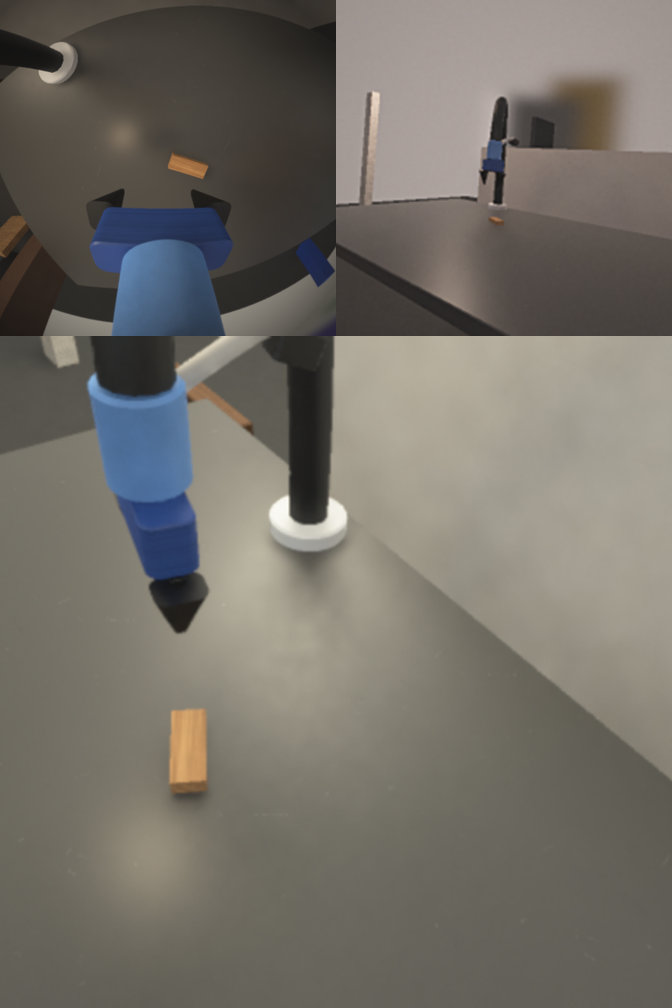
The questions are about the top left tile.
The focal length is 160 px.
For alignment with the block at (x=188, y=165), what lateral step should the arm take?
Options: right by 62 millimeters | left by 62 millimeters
right by 62 millimeters
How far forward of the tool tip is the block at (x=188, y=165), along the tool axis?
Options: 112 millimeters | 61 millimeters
112 millimeters
